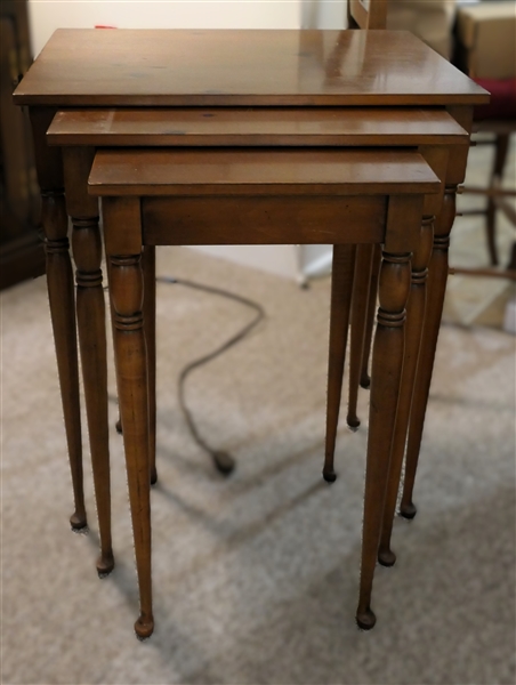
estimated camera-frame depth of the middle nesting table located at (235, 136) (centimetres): 136
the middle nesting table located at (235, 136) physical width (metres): 0.44
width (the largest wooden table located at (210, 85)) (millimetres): 533
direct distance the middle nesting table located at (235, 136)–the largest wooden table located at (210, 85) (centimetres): 13
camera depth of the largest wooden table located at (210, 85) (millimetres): 1457
